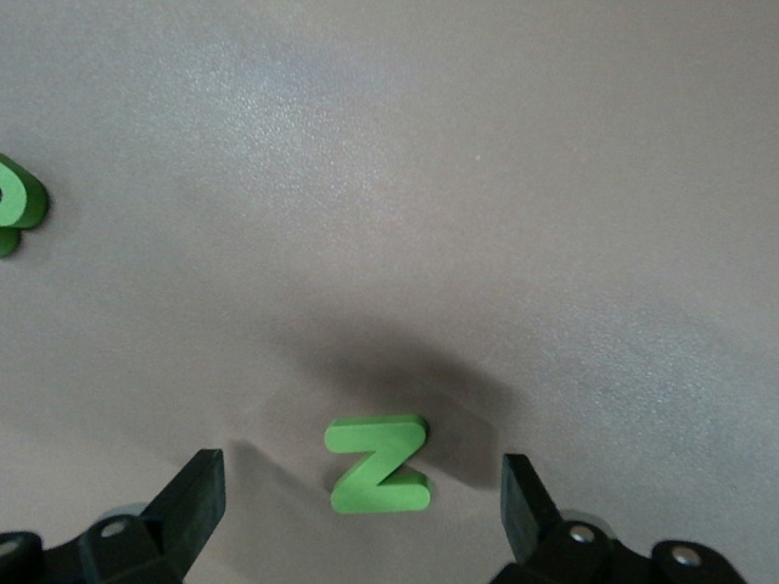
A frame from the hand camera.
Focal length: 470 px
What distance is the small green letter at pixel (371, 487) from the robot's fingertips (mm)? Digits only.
16
